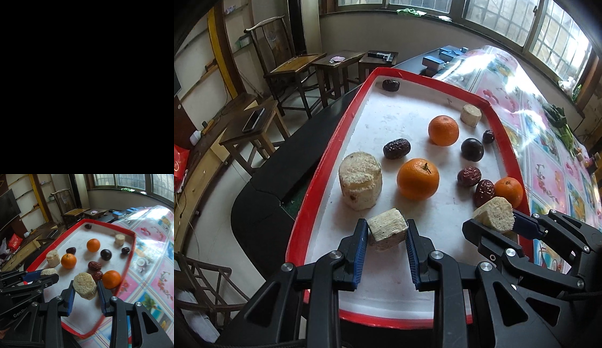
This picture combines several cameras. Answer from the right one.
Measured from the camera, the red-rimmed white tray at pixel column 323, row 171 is 126 millimetres away.
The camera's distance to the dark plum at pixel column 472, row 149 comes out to 166 millimetres.
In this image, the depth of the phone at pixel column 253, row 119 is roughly 590 millimetres.
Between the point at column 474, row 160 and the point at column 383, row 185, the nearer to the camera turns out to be the point at column 383, row 185.
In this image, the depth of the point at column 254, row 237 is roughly 118 millimetres.
